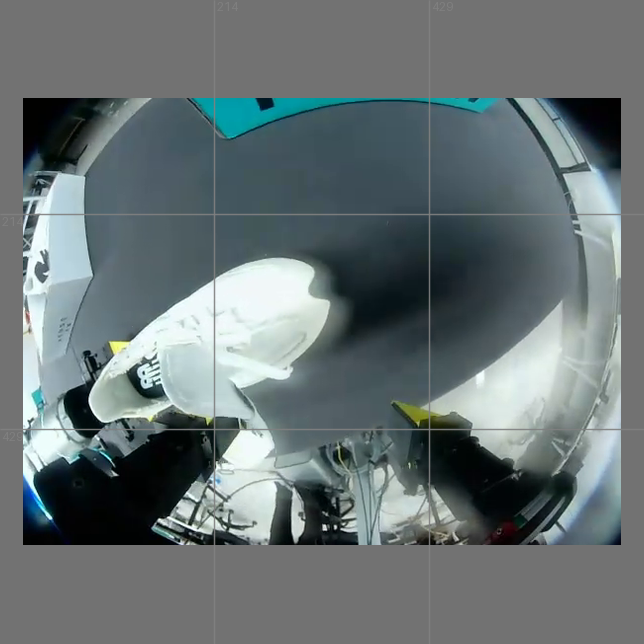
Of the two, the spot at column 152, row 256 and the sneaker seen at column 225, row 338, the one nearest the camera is the sneaker seen at column 225, row 338.
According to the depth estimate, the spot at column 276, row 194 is 17.3 cm from the camera.
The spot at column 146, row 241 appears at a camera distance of 17.9 cm.
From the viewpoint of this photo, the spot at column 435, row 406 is 112.6 cm away.
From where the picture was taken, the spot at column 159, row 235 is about 17.8 cm away.
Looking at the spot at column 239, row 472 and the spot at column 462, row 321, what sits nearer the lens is the spot at column 462, row 321.
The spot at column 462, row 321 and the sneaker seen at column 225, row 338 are 24.4 cm apart.
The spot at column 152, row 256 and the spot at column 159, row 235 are 2.8 cm apart.
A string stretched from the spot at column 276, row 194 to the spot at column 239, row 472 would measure 192.3 cm.
